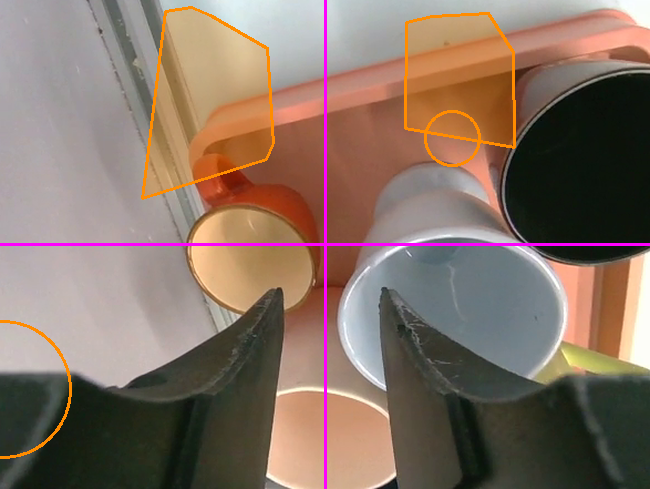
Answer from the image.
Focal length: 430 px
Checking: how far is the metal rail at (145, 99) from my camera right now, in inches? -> 11.7 inches
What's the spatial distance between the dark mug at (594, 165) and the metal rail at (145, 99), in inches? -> 10.8 inches
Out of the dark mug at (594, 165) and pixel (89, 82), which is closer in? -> the dark mug at (594, 165)
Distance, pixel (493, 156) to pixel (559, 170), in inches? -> 1.4 inches
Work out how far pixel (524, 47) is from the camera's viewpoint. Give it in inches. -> 7.3 inches
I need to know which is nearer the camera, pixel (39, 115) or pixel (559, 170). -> pixel (559, 170)
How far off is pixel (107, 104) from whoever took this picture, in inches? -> 11.2 inches
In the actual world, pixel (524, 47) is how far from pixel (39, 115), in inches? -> 9.6 inches
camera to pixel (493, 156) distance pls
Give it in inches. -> 8.7 inches
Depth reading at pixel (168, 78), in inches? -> 9.9 inches
